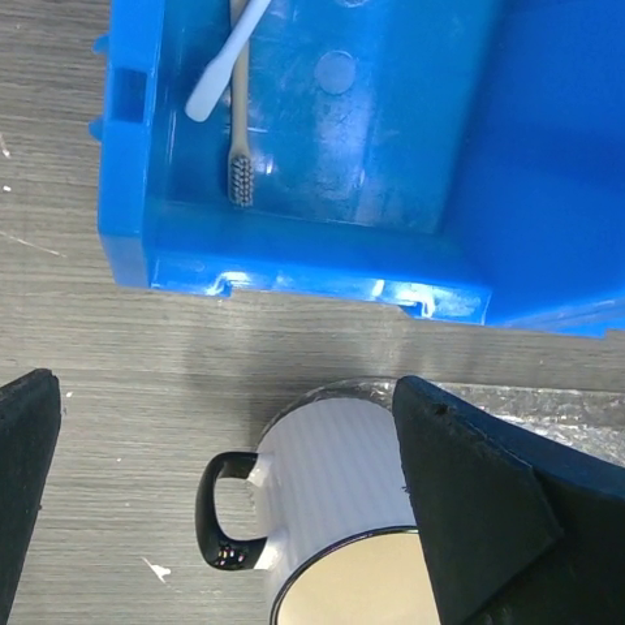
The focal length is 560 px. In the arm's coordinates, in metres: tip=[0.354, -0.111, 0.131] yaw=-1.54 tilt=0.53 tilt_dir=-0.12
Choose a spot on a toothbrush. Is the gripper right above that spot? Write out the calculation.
Toothbrush: at (205, 97)
Going straight down, the gripper lands at: (205, 268)
Offset right in the picture ≈ 0.000 m
Offset up in the picture ≈ 0.073 m
Picture right, in the arm's axes = (cos(yaw), sin(yaw)) = (cos(-1.54), sin(-1.54)) = (0.031, -1.000)
Picture up, in the arm's axes = (-sin(yaw), cos(yaw)) = (1.000, 0.031)
Move = offset right × picture right + offset up × picture up = 0.000 × (0.031, -1.000) + 0.073 × (1.000, 0.031) = (0.073, 0.002) m
Target = tip + move = (0.354, -0.111) + (0.073, 0.002) = (0.427, -0.109) m
Length of the move = √(0.073² + 0.002²) = 0.073 m
Lined up (within 0.02 m)? 0.073 ≥ 0.02, so no
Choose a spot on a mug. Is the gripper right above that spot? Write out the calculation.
Mug: at (336, 554)
Going straight down, the gripper lands at: (205, 268)
Offset right in the picture ≈ 0.041 m
Offset up in the picture ≈ -0.078 m
Picture right, in the arm's axes = (cos(yaw), sin(yaw)) = (cos(-1.54), sin(-1.54)) = (0.031, -1.000)
Picture up, in the arm's axes = (-sin(yaw), cos(yaw)) = (1.000, 0.031)
Move = offset right × picture right + offset up × picture up = 0.041 × (0.031, -1.000) + (-0.078) × (1.000, 0.031) = (-0.077, -0.043) m
Target = tip + move = (0.354, -0.111) + (-0.077, -0.043) = (0.277, -0.154) m
Length of the move = √((-0.077)² + (-0.043)²) = 0.088 m
Lined up (within 0.02 m)? 0.088 ≥ 0.02, so no
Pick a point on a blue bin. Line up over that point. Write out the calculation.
Blue bin: at (512, 146)
Going straight down, the gripper lands at: (205, 268)
Offset right in the picture ≈ 0.113 m
Offset up in the picture ≈ 0.056 m
Picture right, in the arm's axes = (cos(yaw), sin(yaw)) = (cos(-1.54), sin(-1.54)) = (0.031, -1.000)
Picture up, in the arm's axes = (-sin(yaw), cos(yaw)) = (1.000, 0.031)
Move = offset right × picture right + offset up × picture up = 0.113 × (0.031, -1.000) + 0.056 × (1.000, 0.031) = (0.060, -0.111) m
Target = tip + move = (0.354, -0.111) + (0.060, -0.111) = (0.414, -0.222) m
Length of the move = √(0.060² + (-0.111)²) = 0.126 m
Lined up already (within 0.02 m)? 0.126 ≥ 0.02, so no
